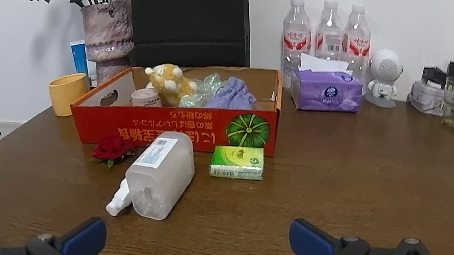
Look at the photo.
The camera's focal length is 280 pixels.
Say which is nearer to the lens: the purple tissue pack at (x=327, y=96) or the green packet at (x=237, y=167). The green packet.
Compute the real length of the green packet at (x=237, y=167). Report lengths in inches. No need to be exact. 3in.
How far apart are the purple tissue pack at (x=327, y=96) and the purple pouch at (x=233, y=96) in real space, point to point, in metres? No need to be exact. 0.19m.
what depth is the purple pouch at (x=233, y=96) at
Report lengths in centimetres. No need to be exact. 49cm.
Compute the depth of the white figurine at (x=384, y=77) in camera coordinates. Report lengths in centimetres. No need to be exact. 53cm.
